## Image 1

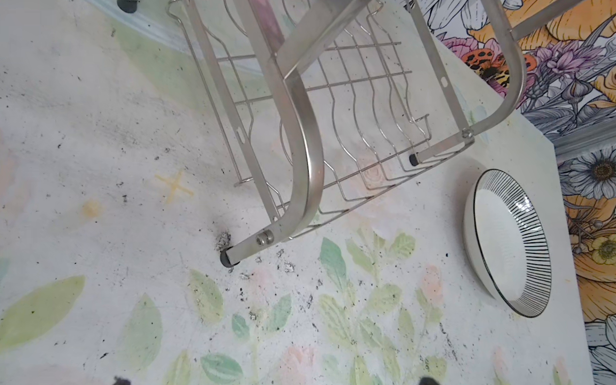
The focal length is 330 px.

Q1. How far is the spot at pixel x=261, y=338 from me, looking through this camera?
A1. 10 inches

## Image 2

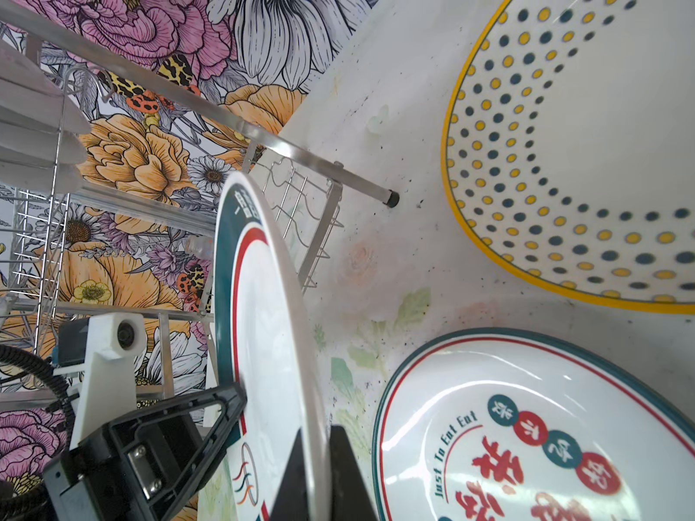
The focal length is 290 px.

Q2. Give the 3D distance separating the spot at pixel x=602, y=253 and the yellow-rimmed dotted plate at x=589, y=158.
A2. 2 inches

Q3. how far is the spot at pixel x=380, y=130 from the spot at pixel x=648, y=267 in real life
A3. 11 inches

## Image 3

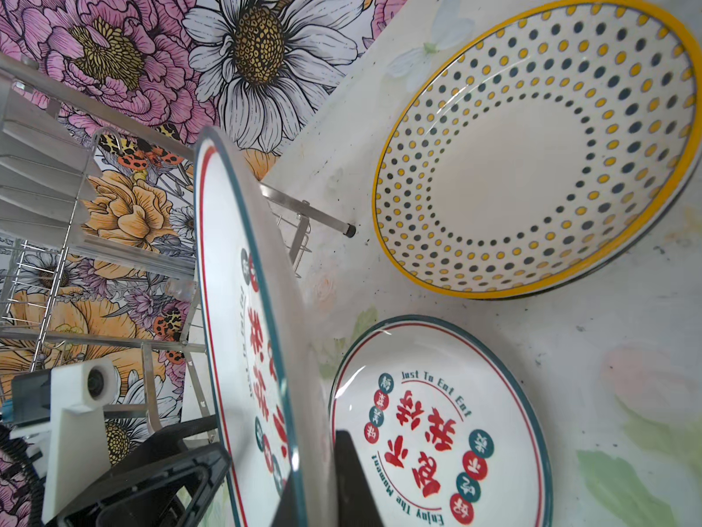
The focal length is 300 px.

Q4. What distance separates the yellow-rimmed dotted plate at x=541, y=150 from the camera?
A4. 10 inches

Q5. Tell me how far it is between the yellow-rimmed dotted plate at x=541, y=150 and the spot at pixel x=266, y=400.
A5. 10 inches

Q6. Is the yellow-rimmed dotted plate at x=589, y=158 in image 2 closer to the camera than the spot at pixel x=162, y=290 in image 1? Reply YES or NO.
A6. YES

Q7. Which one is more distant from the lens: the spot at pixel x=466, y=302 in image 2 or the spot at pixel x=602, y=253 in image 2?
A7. The spot at pixel x=466, y=302 in image 2

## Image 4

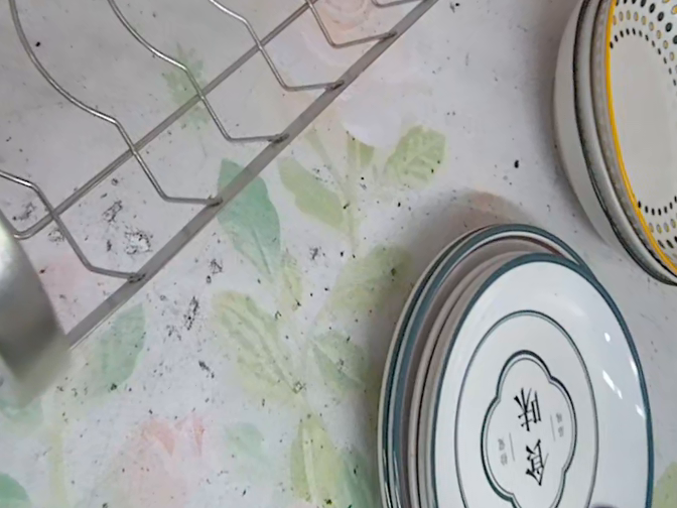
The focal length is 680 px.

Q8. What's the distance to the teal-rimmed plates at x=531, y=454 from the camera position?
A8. 15 inches

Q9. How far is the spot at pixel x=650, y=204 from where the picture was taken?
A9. 19 inches

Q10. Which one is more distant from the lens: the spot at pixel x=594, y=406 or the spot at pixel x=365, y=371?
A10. The spot at pixel x=594, y=406

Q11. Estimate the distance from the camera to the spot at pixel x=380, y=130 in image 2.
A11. 14 inches

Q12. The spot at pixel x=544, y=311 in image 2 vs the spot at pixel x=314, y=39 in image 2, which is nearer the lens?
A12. The spot at pixel x=544, y=311 in image 2

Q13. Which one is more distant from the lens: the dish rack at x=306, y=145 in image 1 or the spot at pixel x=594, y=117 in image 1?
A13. The spot at pixel x=594, y=117 in image 1

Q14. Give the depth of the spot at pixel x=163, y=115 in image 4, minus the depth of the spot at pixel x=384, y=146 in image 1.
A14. -7 inches

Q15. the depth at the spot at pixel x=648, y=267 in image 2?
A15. 6 inches

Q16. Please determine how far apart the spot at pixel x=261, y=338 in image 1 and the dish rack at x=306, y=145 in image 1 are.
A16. 7 inches

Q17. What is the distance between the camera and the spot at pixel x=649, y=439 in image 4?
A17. 17 inches

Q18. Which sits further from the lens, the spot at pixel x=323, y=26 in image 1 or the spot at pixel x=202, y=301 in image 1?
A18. The spot at pixel x=202, y=301 in image 1

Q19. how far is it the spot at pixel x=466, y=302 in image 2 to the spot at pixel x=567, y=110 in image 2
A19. 5 inches

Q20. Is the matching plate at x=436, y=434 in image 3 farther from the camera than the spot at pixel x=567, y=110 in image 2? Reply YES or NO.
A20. YES

